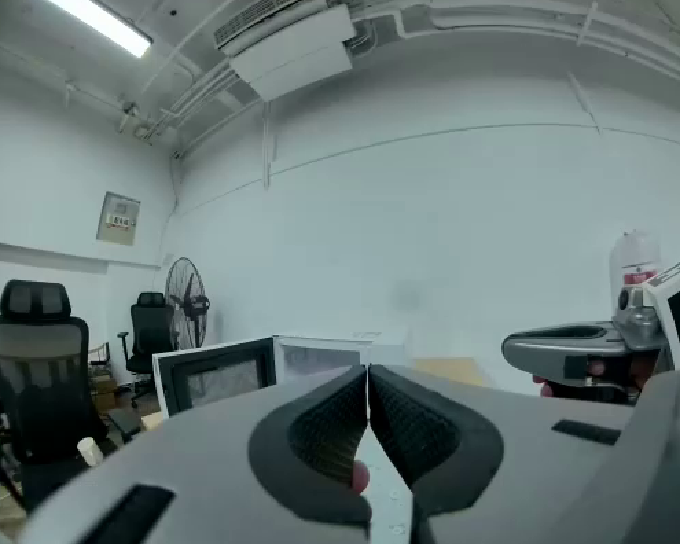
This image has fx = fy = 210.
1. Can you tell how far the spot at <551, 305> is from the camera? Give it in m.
Around 0.77 m.
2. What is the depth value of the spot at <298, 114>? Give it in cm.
Looks like 159 cm.
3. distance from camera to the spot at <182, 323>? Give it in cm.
153 cm.
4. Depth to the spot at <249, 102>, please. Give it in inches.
That's 69 in.
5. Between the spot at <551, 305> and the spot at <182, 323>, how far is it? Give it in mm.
roughly 2571 mm
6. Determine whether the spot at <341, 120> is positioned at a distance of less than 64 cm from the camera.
nope
